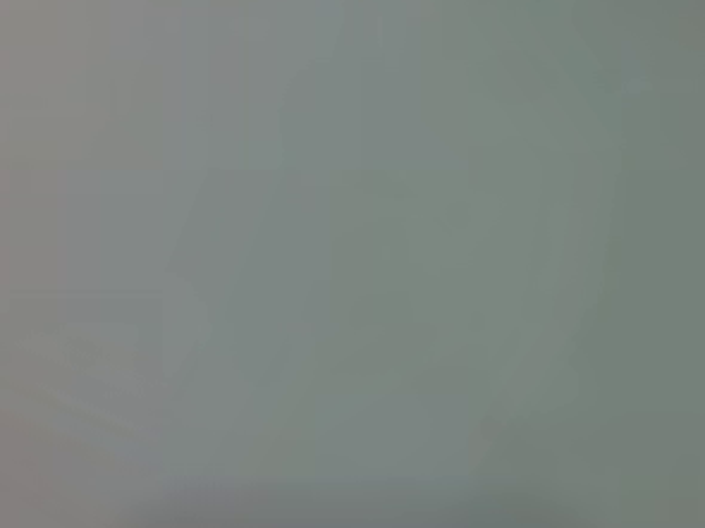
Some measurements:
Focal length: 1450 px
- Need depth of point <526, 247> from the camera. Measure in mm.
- Depth: 400 millimetres.
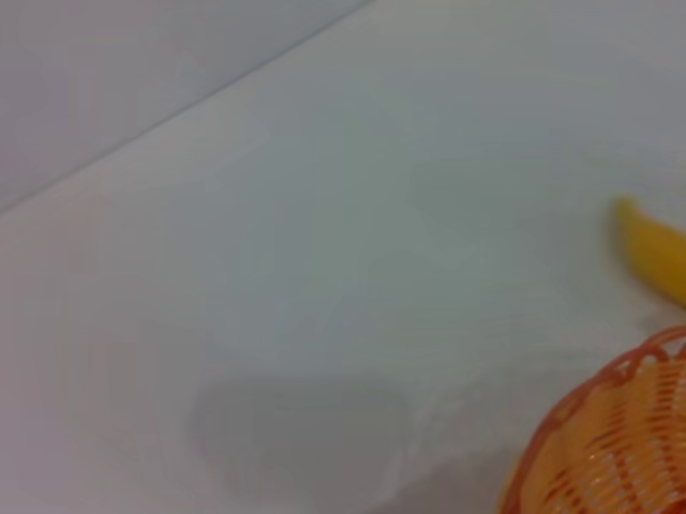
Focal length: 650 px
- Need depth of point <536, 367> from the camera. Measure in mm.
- Depth: 362 millimetres.
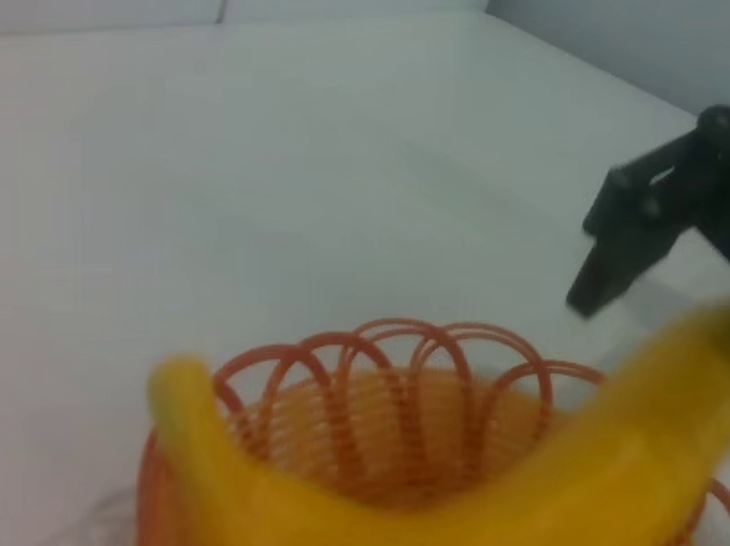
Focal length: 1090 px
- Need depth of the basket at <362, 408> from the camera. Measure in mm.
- Depth: 307 millimetres.
